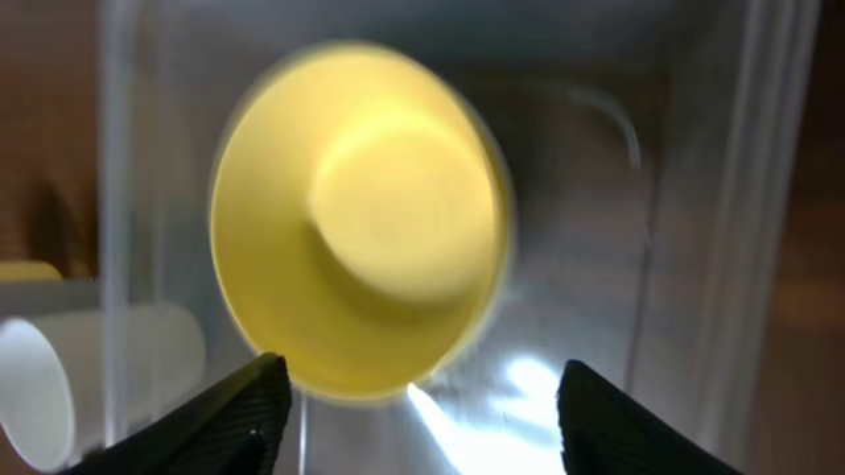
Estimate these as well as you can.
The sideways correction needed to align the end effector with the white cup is 179 millimeters left.
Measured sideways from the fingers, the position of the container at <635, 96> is 82 millimeters right.
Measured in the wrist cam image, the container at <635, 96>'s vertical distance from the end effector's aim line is 52 millimeters up.
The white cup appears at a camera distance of 206 millimeters.
